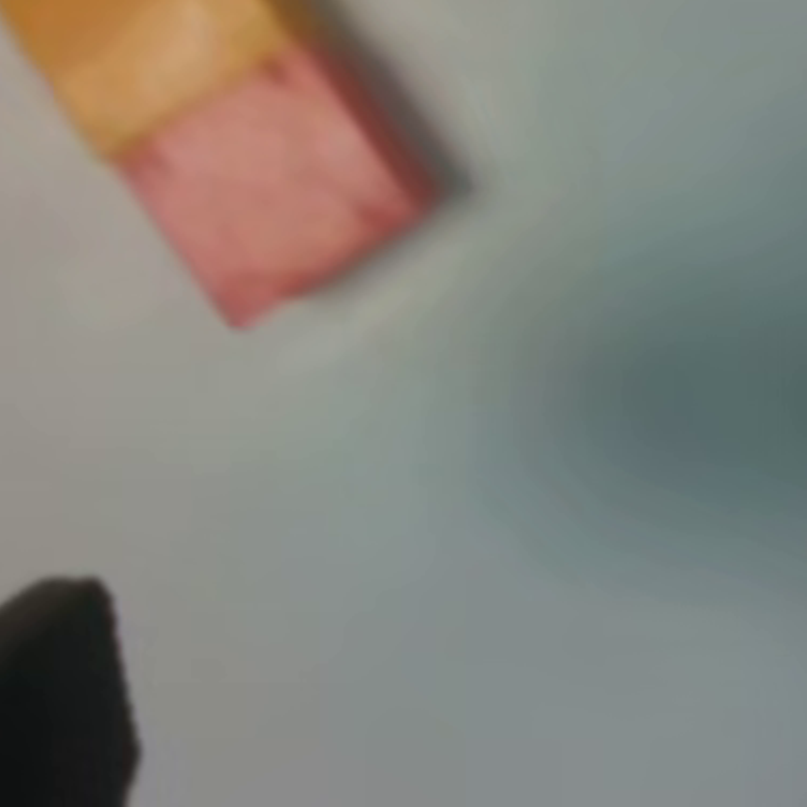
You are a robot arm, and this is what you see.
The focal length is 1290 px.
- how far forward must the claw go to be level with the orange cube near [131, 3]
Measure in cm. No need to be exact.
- around 13 cm
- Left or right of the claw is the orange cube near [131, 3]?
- left
